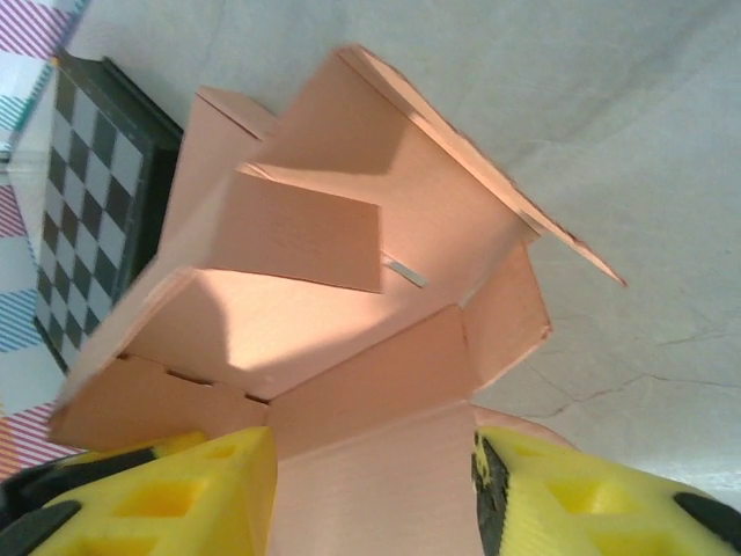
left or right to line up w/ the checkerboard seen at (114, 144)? Pretty sure it's left.
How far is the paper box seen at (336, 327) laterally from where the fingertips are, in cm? Best guess: 1.5 centimeters left.
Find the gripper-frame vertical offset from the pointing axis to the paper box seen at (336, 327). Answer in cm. Go 3.6 centimeters down.
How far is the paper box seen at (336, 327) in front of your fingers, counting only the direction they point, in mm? 105 millimeters forward.
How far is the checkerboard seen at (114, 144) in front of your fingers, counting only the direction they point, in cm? 32.9 centimeters from the fingertips.
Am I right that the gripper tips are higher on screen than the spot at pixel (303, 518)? Yes.
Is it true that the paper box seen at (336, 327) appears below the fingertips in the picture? No.
